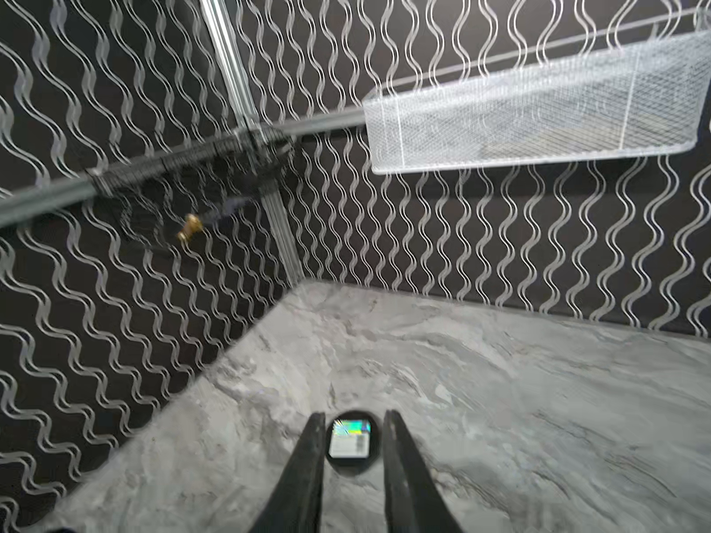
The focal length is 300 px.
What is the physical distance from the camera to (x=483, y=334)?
0.575 metres

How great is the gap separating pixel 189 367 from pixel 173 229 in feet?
0.950

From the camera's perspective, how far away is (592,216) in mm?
511

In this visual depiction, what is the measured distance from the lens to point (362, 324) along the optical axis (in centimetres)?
66.9

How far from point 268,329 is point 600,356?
2.143 feet

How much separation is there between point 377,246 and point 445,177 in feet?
0.769

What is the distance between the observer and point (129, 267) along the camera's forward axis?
1.814 ft

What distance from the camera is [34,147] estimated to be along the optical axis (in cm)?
43.1

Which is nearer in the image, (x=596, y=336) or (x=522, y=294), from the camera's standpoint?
(x=596, y=336)

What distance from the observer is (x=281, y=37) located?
61.8 cm

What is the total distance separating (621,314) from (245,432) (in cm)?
70.2

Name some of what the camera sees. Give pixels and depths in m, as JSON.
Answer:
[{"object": "black round tin", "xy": [351, 439], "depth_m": 0.429}]

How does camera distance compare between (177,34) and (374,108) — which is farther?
(177,34)

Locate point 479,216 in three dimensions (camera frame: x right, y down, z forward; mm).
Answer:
(251, -95, 601)

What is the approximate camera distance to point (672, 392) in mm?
422

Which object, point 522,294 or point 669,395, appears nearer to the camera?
point 669,395

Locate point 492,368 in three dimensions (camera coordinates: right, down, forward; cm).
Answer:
(23.3, 16.1, 50.8)

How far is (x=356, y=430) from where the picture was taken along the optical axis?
17.29 inches
